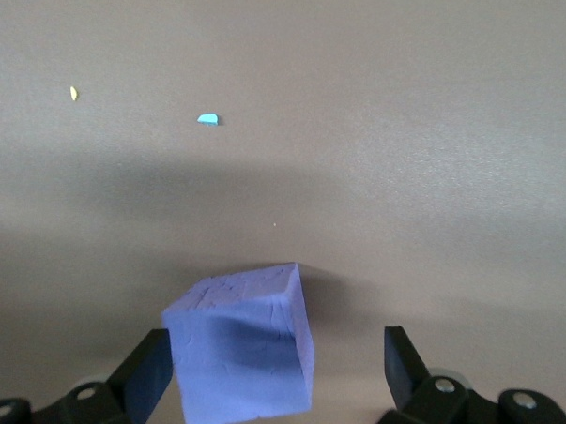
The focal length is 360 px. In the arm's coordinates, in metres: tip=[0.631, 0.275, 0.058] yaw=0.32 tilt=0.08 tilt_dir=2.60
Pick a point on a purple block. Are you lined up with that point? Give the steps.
Purple block: pixel (244, 350)
Going straight down, the gripper lands at: (279, 327)
Offset right in the image ≈ -0.016 m
Offset up in the image ≈ -0.011 m
Image right, in the arm's axes = (cos(yaw), sin(yaw)) = (cos(0.32), sin(0.32)) = (0.949, 0.315)
Image up, in the arm's axes = (-sin(yaw), cos(yaw)) = (-0.315, 0.949)
Move = offset right * image right + offset up * image up = -0.016 * (0.949, 0.315) + (-0.011) * (-0.315, 0.949) = (-0.012, -0.015) m
Target = tip + move = (0.631, 0.275) + (-0.012, -0.015) = (0.619, 0.260) m
Length of the move = sqrt((-0.012)^2 + (-0.015)^2) = 0.019 m
Lined up (within 0.02 m)? 0.019 < 0.02, so yes
